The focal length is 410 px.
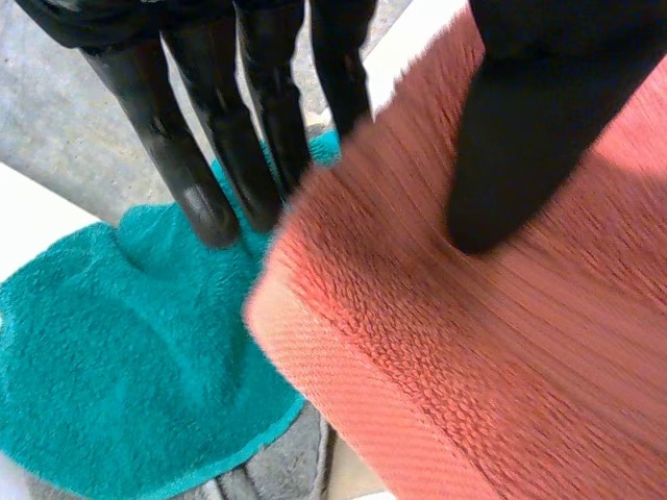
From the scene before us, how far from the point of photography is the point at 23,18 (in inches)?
19.19

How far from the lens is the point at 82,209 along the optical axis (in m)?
0.581

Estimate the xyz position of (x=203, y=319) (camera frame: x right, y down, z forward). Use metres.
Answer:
(-0.071, 0.036, 0.223)

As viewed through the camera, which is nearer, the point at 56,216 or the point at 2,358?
the point at 2,358

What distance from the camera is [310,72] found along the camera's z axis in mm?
582

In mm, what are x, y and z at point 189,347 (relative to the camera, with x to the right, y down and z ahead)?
(-80, 52, 225)

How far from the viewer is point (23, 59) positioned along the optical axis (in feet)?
1.651

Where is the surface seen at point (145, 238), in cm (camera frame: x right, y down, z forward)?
(-12.5, -1.0, 26.9)

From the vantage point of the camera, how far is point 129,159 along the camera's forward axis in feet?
1.901

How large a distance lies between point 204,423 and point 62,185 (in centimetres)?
50.8

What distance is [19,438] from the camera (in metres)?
0.223

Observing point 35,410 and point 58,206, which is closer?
point 35,410

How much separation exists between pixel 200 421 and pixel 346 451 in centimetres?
9.2

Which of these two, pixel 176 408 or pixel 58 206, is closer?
pixel 176 408

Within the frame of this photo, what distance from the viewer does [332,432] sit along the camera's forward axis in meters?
0.188

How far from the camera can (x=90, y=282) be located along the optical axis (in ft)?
0.817

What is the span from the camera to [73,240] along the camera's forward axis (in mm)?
310

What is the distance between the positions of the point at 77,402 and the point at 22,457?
1.51 inches

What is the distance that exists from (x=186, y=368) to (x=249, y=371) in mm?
35

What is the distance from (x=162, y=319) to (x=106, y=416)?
0.062m

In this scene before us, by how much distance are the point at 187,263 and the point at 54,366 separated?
3.77 inches
